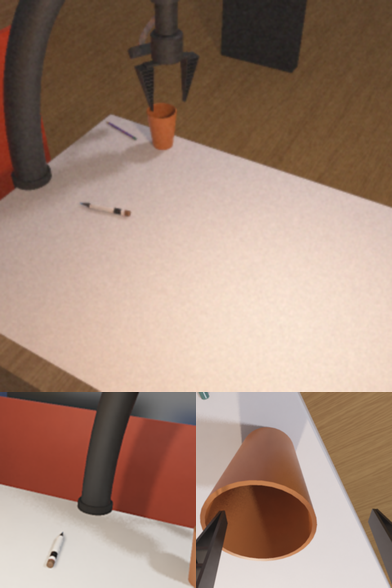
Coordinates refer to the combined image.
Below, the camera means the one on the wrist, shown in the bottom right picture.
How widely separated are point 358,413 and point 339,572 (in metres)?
0.720

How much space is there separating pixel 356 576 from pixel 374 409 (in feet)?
2.398

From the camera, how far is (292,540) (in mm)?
162

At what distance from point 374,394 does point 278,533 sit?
0.848m

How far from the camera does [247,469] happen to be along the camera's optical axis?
0.420 ft

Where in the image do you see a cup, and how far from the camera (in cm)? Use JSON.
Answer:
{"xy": [262, 507], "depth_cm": 19.4}

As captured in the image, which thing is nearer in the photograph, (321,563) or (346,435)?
(321,563)

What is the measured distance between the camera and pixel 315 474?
9.27 inches

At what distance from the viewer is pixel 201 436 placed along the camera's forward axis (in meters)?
0.205

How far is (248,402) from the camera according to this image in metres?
0.187

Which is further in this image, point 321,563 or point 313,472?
point 321,563

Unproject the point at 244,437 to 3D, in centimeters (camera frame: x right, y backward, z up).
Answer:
(-4.7, -20.7, 5.0)

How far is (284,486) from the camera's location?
0.120 m

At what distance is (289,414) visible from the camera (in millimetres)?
195

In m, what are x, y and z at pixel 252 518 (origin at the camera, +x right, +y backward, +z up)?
(-0.035, -0.183, -0.024)

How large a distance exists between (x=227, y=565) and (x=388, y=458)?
912mm

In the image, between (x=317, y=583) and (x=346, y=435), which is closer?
(x=317, y=583)

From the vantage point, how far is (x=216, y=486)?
12.7 cm
